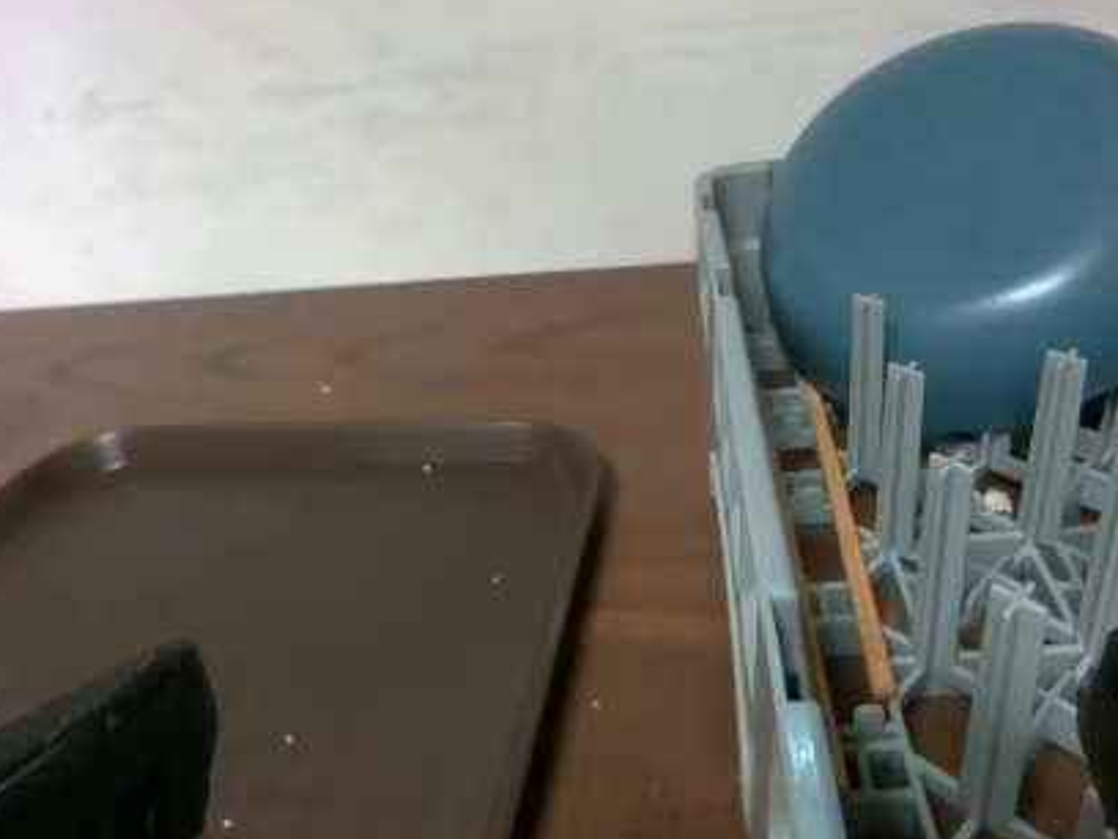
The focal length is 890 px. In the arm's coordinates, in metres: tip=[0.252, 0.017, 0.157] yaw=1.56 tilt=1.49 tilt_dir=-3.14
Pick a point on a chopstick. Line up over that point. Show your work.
Chopstick: at (842, 536)
Spot straight below the gripper: below the image
Gap right in the image: about 0.058 m
Gap up in the image: about 0.197 m
Image right, in the arm's axes = (cos(yaw), sin(yaw)) = (cos(1.56), sin(1.56)) = (0.011, 1.000)
Image up, in the arm's axes = (-sin(yaw), cos(yaw)) = (-1.000, 0.011)
Move = gap right * image right + gap up * image up = 0.058 * (0.011, 1.000) + 0.197 * (-1.000, 0.011) = (-0.196, 0.060) m
Goal = tip + move = (0.252, 0.017) + (-0.196, 0.060) = (0.056, 0.077) m
Distance to move = sqrt((-0.196)^2 + 0.060^2) = 0.205 m
Lined up before moving (within 0.02 m)? 0.205 >= 0.02, so no
